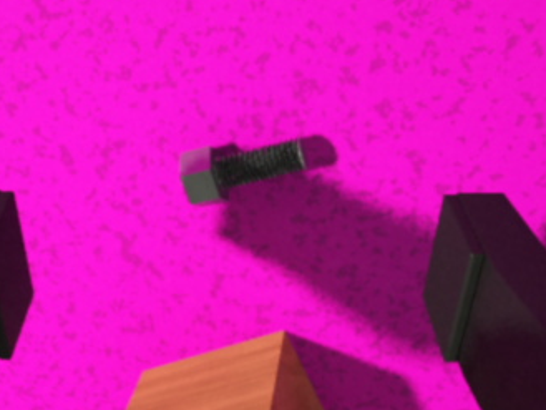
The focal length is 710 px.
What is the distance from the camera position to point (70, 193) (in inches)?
7.05

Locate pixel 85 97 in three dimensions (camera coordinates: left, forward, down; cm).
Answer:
(4.5, 16.8, -2.6)

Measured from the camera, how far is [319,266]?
17.9 centimetres

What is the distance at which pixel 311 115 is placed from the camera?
0.537 feet

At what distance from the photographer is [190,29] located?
0.520 feet

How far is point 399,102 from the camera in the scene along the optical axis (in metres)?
0.160

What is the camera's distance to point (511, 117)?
0.159 meters

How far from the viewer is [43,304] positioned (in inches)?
7.66

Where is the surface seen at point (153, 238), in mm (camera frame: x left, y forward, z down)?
(31, 182, 9)

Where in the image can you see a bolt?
(224, 171)

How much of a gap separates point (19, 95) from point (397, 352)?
11.6cm

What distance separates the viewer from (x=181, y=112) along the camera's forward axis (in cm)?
16.7
